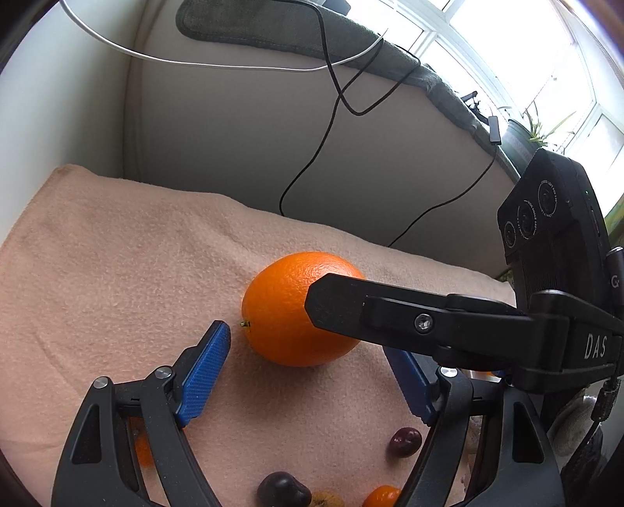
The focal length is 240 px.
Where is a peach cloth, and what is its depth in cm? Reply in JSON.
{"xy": [117, 273], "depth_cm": 11.2}
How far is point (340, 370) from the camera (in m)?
0.146
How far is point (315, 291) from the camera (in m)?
0.080
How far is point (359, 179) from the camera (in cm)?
33.0
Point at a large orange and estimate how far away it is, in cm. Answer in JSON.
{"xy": [280, 331], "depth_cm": 10.2}
